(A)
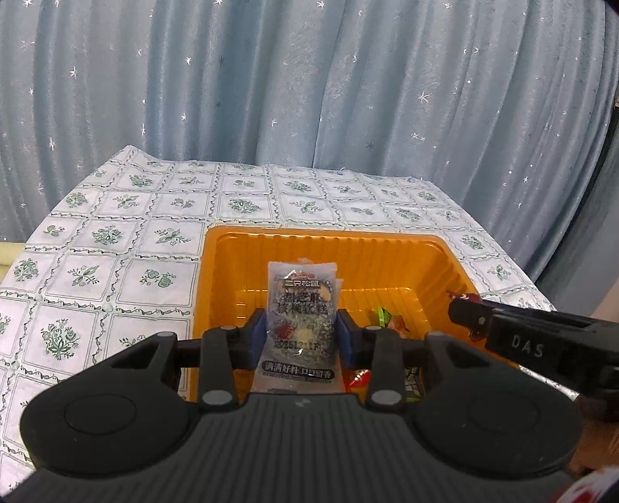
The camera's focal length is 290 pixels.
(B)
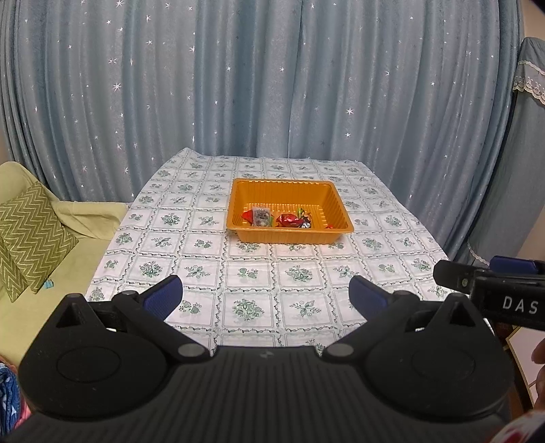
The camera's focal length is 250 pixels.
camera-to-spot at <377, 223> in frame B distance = 25.8 in
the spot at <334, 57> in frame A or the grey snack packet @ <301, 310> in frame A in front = the grey snack packet @ <301, 310> in frame A
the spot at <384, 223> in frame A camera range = 18.8 in
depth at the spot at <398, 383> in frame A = 2.6 in
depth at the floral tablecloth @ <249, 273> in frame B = 19.5 in
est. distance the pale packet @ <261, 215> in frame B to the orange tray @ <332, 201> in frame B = 7.7 in
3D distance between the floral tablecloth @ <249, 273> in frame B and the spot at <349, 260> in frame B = 8.8 in
